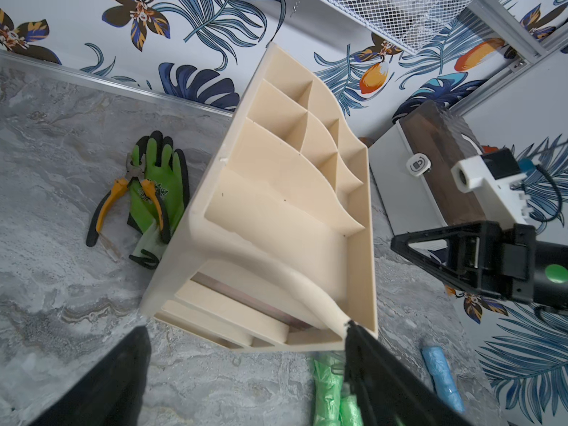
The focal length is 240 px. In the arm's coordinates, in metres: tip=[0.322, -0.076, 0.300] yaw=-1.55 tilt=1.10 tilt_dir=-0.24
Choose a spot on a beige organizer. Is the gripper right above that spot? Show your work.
Beige organizer: at (217, 290)
Where the gripper would land: (148, 360)
Offset right in the picture ~ 0.028 m
Offset up in the picture ~ 0.048 m
Picture right, in the arm's axes = (cos(yaw), sin(yaw)) = (cos(-1.55), sin(-1.55)) = (0.021, -1.000)
Picture up, in the arm's axes = (-sin(yaw), cos(yaw)) = (1.000, 0.021)
Move = offset right * picture right + offset up * picture up = 0.028 * (0.021, -1.000) + 0.048 * (1.000, 0.021) = (0.049, -0.027) m
Target = tip + move = (0.322, -0.076) + (0.049, -0.027) = (0.371, -0.103) m
Length of the move = sqrt(0.049**2 + (-0.027)**2) = 0.056 m
Lined up (within 0.02 m)? 0.056 >= 0.02, so no
